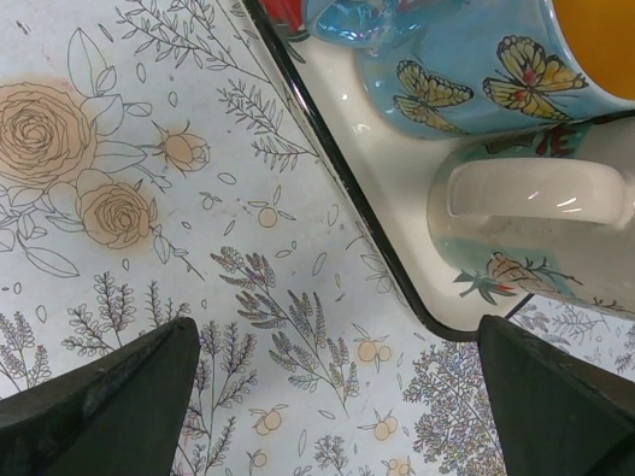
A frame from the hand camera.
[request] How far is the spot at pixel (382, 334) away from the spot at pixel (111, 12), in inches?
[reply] Approx. 7.6 inches.
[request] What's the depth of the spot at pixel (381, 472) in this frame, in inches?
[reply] Approx. 11.1 inches.
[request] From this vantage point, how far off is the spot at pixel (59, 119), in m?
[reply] Approx. 0.207 meters.
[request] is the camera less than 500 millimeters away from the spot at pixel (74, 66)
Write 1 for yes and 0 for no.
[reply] 1
